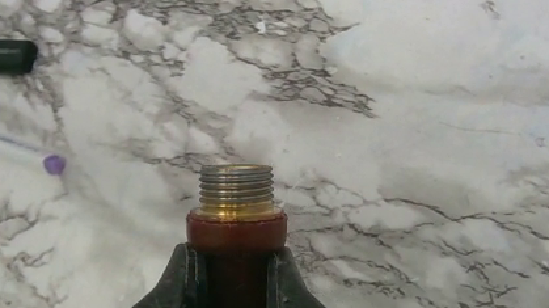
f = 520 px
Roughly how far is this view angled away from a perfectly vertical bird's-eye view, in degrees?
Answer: 26
